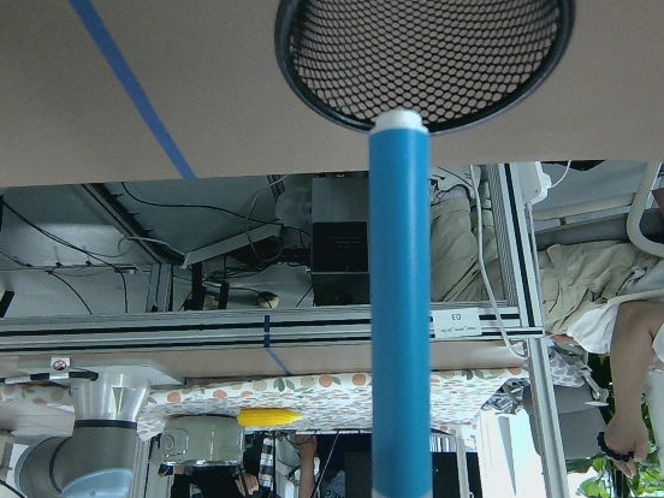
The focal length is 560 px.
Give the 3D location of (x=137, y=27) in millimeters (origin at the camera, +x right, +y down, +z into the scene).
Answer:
(-103, -118, 302)

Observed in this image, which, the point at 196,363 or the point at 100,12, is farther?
the point at 196,363

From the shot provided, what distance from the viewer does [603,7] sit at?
0.291 meters

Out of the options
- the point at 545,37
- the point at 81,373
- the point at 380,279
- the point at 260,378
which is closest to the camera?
the point at 380,279

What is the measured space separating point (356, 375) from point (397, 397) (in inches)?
51.40

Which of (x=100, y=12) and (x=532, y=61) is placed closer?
(x=532, y=61)

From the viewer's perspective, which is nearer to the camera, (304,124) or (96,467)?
(304,124)

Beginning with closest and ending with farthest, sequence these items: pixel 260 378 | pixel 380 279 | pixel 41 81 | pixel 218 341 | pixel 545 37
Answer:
pixel 380 279
pixel 545 37
pixel 41 81
pixel 218 341
pixel 260 378

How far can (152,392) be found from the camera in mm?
1447

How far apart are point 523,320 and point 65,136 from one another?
98.5cm

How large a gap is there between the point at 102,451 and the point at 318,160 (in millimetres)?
1047

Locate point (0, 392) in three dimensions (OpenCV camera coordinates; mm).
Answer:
(-795, 346, 1351)

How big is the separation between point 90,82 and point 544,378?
1055 mm

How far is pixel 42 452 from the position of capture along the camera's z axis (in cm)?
128.5

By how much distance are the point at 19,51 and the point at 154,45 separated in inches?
3.04

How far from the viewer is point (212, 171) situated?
0.441m

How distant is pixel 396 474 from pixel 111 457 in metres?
1.253

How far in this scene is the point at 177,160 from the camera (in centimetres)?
42.6

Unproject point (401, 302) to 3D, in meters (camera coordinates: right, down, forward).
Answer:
(0.015, 0.012, 0.122)

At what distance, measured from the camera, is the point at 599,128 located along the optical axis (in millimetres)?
395

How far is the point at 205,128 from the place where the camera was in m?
0.387

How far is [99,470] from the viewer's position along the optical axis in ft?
3.894

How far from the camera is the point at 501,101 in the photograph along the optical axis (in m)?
0.206
